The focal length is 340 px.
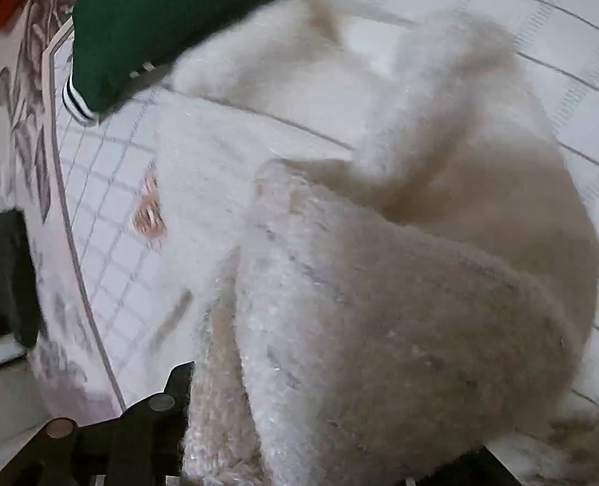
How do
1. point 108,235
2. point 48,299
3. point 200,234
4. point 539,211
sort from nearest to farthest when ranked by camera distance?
point 539,211
point 200,234
point 108,235
point 48,299

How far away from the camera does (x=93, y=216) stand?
46.5 cm

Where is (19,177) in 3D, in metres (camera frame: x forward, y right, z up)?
(0.608, -0.691, 0.174)

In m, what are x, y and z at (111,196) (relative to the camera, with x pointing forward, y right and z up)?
(0.429, -0.272, 0.071)

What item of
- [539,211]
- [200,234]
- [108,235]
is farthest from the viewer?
[108,235]

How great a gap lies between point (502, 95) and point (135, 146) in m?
0.406

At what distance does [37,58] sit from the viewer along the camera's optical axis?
1.643ft

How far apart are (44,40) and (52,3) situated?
0.331ft

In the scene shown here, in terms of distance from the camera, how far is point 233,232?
248 mm

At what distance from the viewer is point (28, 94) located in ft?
1.750

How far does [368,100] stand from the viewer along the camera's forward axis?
0.193m

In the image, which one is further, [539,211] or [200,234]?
[200,234]

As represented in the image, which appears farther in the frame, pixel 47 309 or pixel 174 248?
pixel 47 309

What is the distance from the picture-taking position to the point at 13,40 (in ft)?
1.866

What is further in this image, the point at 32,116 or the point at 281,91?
the point at 32,116

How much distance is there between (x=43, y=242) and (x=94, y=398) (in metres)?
0.385

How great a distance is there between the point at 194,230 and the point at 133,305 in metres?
0.277

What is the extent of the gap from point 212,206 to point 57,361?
0.807m

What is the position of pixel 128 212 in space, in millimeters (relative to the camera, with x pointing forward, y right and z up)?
(417, -235, 45)

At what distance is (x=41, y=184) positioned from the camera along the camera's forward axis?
0.545 meters

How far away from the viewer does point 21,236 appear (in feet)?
2.148

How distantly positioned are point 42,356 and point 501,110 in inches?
45.95

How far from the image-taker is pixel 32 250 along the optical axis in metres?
0.626
